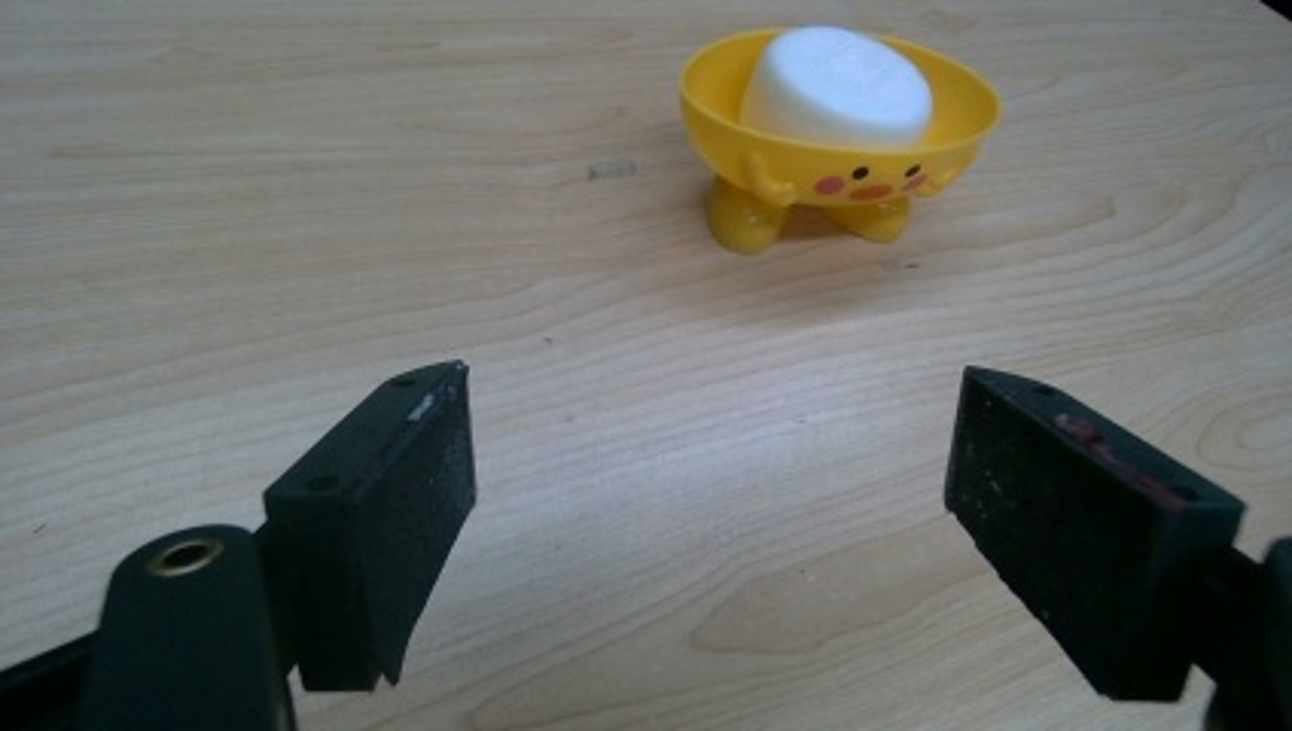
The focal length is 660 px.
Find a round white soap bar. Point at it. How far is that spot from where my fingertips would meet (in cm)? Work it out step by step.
Where the fingertips would meet: pixel (702, 409), depth ≈ 11.4 cm
Round white soap bar: pixel (836, 92), depth ≈ 22.1 cm
Ahead = object depth − fingertip depth = 22.1 − 11.4 = 10.7 cm
Right of the fingertips ≈ 5.4 cm
Down from the fingertips ≈ -9.9 cm
Total distance = √(ahead² + right² + down²) = √(10.7² + 5.4² + (-9.9)²) = 15.5 cm
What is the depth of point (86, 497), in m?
0.171
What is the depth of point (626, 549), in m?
0.188
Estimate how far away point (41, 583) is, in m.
0.159
